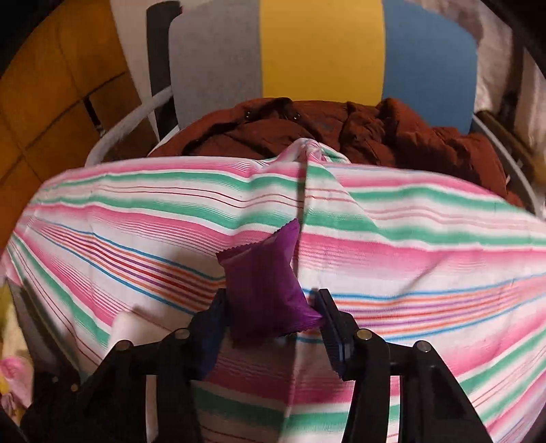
Q: Does the spot at (425,350) sit beyond the 13 centimeters mark from the camera?
A: no
Q: The spot at (200,390) is it farther from camera than the spot at (184,263)?
A: no
Q: Guess how far the spot at (133,224) is from the lens. A rough figure will do.
A: I'd say 17 centimeters.
Q: I wonder if the spot at (191,256) is further away from the camera than the spot at (257,89).
A: no
